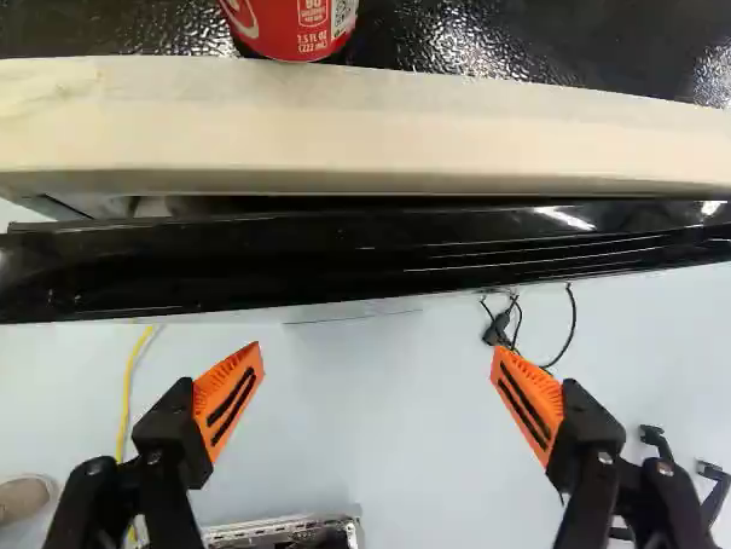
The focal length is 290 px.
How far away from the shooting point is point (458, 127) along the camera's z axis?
0.14m

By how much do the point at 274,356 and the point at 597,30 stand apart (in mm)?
878

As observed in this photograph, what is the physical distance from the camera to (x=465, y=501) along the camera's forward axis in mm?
873

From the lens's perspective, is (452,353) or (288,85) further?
(452,353)

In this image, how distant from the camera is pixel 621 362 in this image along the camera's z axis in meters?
1.03

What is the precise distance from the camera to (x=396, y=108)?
144 millimetres

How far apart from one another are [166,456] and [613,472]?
16.0 cm

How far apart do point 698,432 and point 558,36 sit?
1.68 m

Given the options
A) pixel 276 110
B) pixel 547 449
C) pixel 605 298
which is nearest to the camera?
pixel 547 449

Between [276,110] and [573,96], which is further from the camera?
[573,96]

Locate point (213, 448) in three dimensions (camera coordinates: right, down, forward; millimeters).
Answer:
(-67, 77, 125)

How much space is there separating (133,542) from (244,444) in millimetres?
342

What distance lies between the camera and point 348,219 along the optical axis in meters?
0.14

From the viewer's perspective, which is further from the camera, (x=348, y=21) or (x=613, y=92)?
(x=613, y=92)

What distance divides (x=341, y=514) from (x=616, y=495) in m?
0.90

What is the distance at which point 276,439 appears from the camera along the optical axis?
825 mm

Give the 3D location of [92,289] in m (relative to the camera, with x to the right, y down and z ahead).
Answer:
(-0.128, 0.007, 0.137)

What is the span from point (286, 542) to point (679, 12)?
43.62 inches

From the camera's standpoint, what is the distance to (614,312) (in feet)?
3.48

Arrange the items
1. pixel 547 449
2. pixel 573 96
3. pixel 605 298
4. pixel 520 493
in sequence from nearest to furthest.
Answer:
pixel 547 449 → pixel 573 96 → pixel 520 493 → pixel 605 298

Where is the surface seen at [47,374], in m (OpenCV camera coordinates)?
(-0.845, 0.265, 0.759)

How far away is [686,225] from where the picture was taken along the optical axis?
0.543ft

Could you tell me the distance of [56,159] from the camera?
4.76 inches
